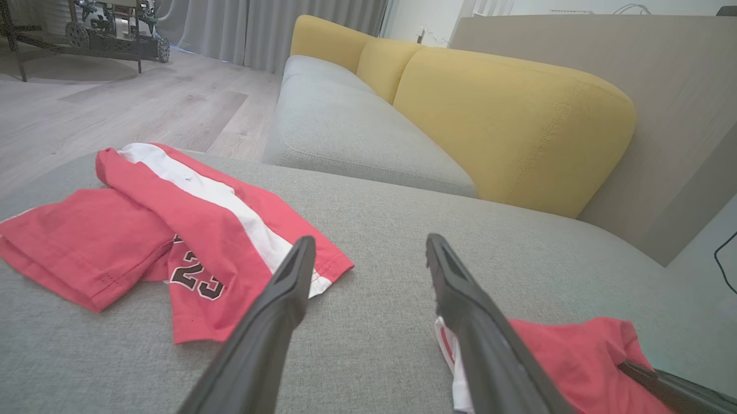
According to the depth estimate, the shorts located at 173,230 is 8.1 inches from the camera.
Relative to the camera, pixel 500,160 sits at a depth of 28.9 inches.
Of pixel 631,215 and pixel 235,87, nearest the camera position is pixel 631,215.
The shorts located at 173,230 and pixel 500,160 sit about 28.9 inches from each other.
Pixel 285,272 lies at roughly 3.4 inches from the camera.
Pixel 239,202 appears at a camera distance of 10.0 inches.
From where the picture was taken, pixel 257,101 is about 77.2 inches away.
